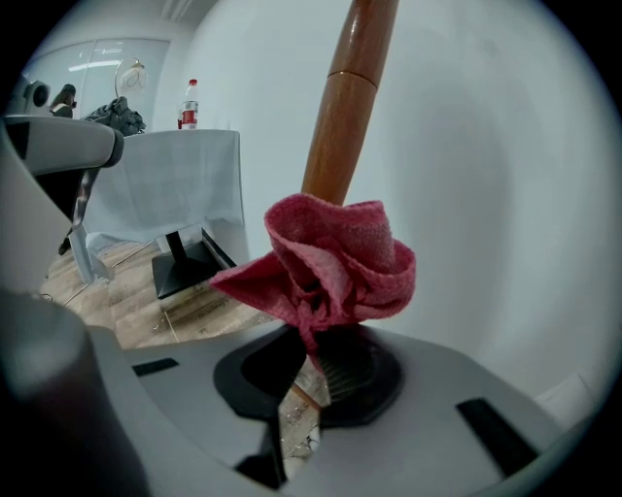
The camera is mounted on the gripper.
range to the coat rack pole: 0.084 m
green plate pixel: no green plate in this image
camera depth of the spot at x=279, y=310: 0.095 m
the spot at x=423, y=180 depth value: 0.199 m
